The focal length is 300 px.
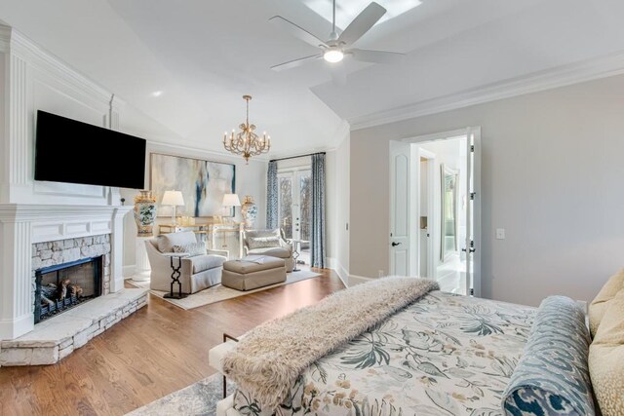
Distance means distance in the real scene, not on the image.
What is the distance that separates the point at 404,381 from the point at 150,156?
19.9 feet

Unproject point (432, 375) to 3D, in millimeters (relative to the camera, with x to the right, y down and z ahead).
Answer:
(483, 673, 1197)

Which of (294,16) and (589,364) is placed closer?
(589,364)

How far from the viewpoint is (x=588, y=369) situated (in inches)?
41.1

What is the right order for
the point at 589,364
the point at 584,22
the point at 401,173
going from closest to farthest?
the point at 589,364
the point at 584,22
the point at 401,173

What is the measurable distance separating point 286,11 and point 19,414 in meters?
3.62

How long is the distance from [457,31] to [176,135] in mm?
5208

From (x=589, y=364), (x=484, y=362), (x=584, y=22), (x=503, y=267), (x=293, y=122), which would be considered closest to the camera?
(x=589, y=364)

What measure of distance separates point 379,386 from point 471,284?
283cm

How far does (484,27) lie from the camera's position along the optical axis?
2930mm

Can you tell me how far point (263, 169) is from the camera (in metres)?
8.05

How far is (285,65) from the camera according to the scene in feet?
8.86

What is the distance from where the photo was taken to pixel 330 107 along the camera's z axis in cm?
471

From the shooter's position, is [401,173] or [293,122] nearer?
[401,173]

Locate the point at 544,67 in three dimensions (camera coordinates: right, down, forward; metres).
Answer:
(2.40, -1.45, 3.08)

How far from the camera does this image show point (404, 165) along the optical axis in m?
4.26

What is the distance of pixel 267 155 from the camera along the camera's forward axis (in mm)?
7859

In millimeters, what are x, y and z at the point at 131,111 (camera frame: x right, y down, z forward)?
(-3019, -1611, 4980)

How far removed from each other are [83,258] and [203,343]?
1882 millimetres

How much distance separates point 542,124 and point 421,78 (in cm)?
141

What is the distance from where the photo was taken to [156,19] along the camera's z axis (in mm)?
3072

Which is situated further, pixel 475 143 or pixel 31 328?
pixel 475 143

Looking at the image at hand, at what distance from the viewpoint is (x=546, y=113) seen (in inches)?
126
